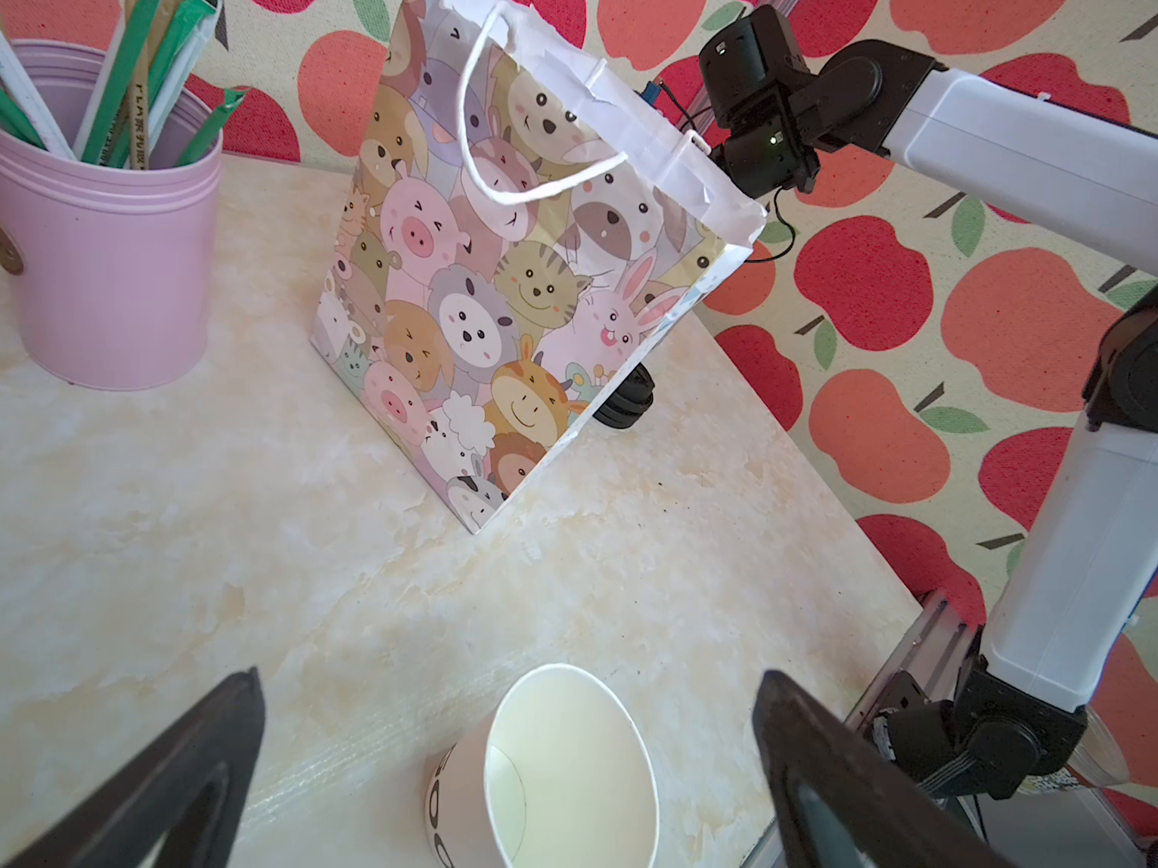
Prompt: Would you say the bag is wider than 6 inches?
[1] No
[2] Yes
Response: [2]

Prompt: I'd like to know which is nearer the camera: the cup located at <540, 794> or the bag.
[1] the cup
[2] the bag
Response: [2]

